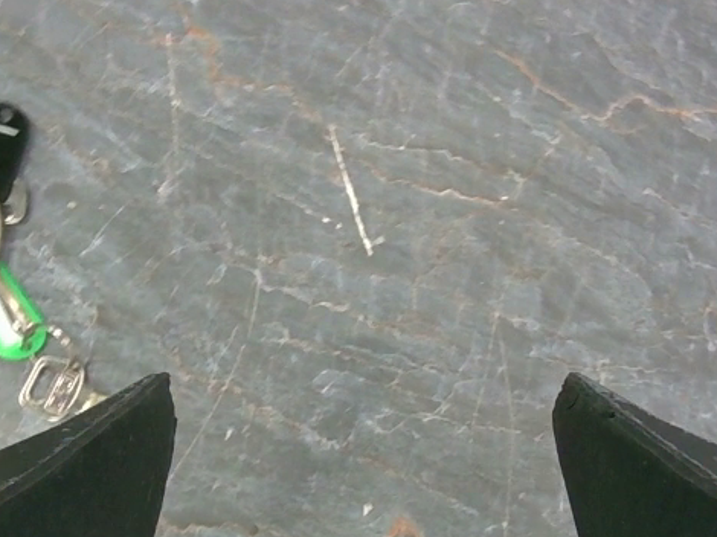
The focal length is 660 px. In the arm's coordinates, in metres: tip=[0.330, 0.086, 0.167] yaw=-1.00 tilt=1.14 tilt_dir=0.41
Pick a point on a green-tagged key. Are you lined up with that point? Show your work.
Green-tagged key: at (8, 321)
Spot straight below the gripper: (248, 423)
Offset right in the image: about -0.100 m
Offset up in the image: about 0.038 m
Image right, in the arm's axes = (cos(yaw), sin(yaw)) = (cos(-1.00), sin(-1.00)) = (0.540, -0.841)
Image up, in the arm's axes = (-sin(yaw), cos(yaw)) = (0.841, 0.540)
Move = offset right * image right + offset up * image up = -0.100 * (0.540, -0.841) + 0.038 * (0.841, 0.540) = (-0.022, 0.105) m
New position = tip + move = (0.330, 0.086) + (-0.022, 0.105) = (0.308, 0.191) m
Distance to move = sqrt((-0.022)^2 + 0.105^2) = 0.107 m
Lined up (within 0.02 m)? 0.107 >= 0.02, so no
